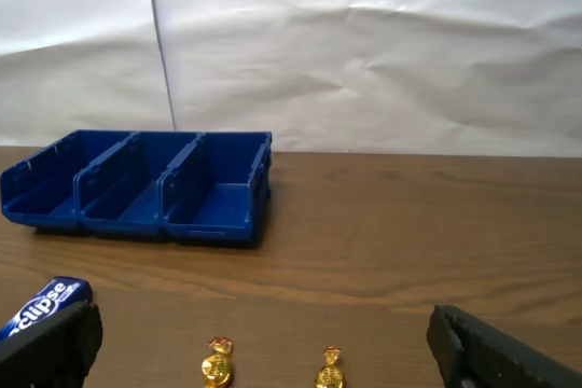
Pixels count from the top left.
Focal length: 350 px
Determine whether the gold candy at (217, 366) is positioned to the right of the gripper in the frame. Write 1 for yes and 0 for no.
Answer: 0
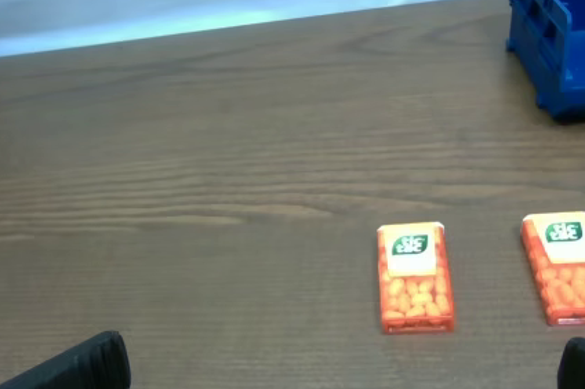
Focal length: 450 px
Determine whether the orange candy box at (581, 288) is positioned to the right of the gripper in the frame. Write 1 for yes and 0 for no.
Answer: 1
